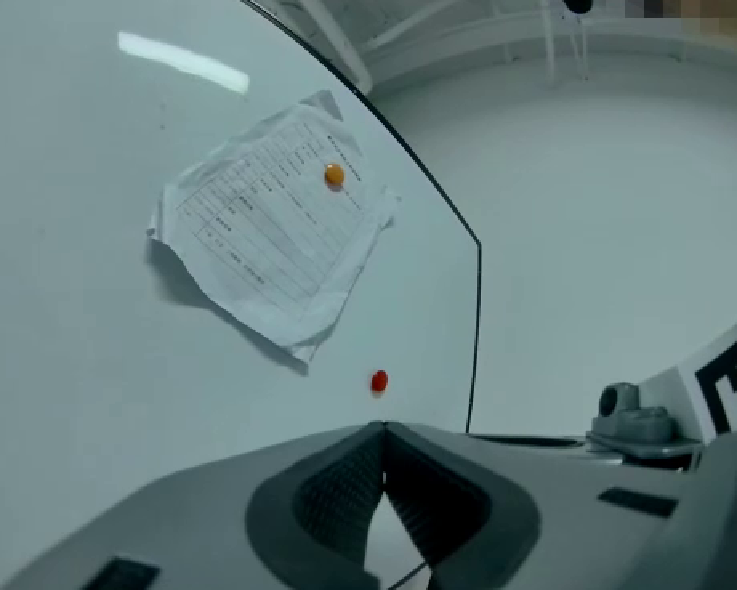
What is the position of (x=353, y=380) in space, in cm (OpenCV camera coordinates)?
(-2.0, 10.8, 29.3)

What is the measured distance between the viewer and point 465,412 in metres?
0.538

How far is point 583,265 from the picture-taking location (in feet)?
2.252

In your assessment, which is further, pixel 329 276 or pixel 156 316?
pixel 329 276

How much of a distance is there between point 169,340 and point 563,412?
934 mm

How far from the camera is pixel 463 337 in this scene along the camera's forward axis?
1.817 feet

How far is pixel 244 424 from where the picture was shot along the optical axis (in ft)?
0.631

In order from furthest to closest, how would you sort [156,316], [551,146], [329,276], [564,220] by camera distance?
[551,146]
[564,220]
[329,276]
[156,316]

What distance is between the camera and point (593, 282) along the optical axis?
65.2 centimetres

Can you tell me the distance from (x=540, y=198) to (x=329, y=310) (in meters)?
1.050

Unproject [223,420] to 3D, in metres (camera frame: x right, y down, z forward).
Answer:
(-0.128, 0.109, 0.180)

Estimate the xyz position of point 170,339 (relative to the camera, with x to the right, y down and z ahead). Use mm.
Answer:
(-156, 34, 159)

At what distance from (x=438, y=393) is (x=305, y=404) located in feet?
0.981

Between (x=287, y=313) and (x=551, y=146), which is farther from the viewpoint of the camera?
(x=551, y=146)

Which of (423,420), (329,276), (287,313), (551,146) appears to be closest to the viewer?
(287,313)

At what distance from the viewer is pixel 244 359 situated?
0.663 feet

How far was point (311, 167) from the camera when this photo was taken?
0.899ft

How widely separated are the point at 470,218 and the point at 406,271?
2.468 feet

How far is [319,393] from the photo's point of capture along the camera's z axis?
0.256m

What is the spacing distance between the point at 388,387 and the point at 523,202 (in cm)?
97.8

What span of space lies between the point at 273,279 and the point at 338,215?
12.5 centimetres

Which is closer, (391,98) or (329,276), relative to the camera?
(329,276)

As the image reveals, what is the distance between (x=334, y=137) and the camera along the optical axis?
0.302m
